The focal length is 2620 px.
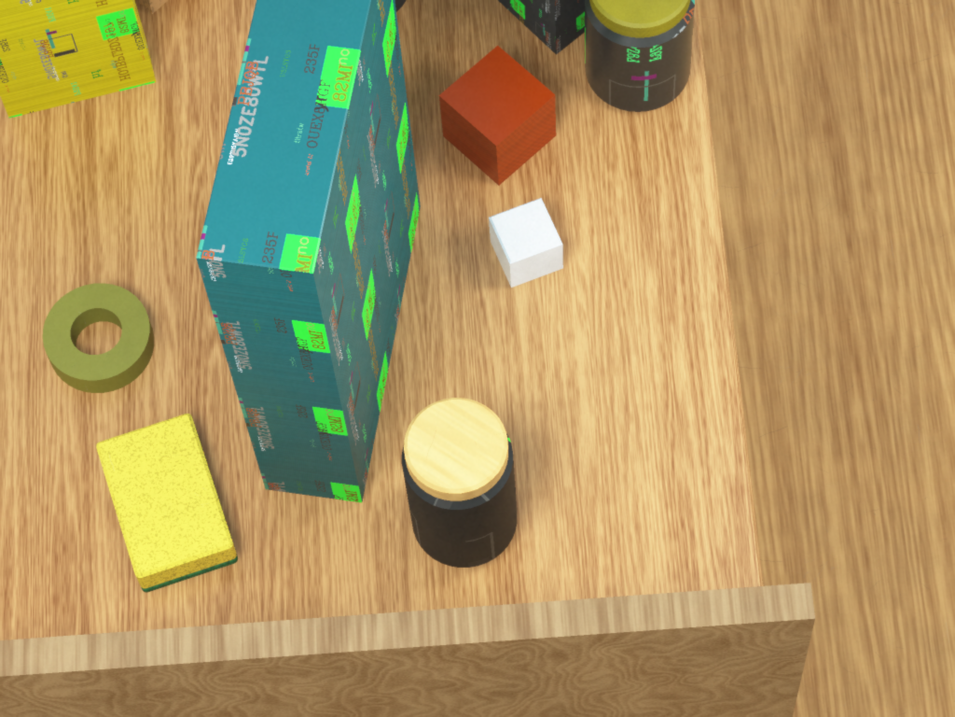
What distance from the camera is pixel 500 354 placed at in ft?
5.31

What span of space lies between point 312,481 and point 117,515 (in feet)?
0.38

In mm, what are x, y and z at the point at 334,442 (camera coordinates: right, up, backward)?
(-82, -48, -1500)

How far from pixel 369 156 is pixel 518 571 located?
281 mm

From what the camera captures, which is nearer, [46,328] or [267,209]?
[267,209]

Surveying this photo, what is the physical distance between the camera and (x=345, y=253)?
139.3 cm

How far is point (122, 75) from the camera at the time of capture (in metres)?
1.69

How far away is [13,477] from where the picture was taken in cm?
159.6

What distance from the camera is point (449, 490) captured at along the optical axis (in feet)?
4.77

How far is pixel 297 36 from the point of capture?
1359mm

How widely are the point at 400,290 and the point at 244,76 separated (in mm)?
301

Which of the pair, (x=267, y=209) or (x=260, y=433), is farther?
(x=260, y=433)

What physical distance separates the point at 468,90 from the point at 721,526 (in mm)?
316

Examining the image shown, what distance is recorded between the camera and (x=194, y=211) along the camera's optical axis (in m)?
1.67

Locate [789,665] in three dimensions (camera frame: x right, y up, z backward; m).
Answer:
(0.172, -0.169, -1.445)

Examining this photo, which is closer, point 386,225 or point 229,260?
point 229,260

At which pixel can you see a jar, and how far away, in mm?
(460, 483), 1454 mm

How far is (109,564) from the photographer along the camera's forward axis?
1570mm
